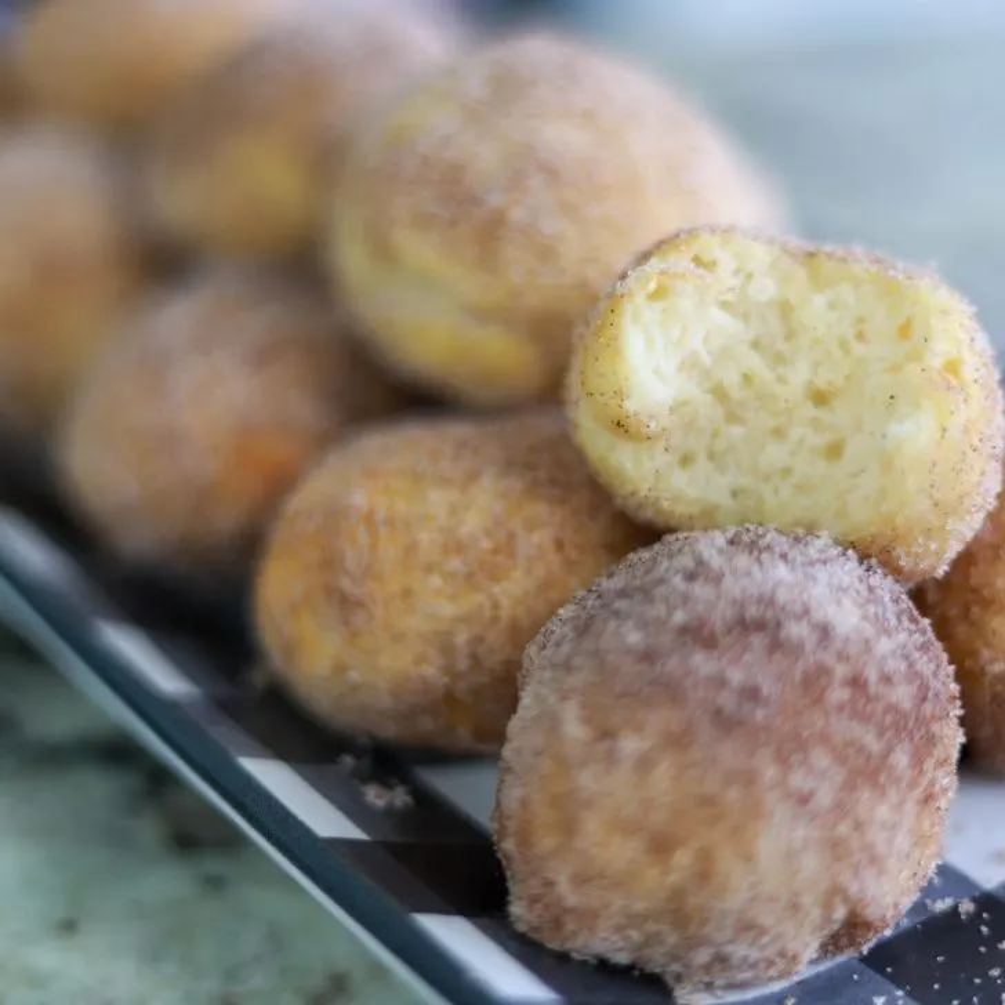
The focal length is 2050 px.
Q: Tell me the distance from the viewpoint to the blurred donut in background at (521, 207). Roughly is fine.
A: 8 inches.
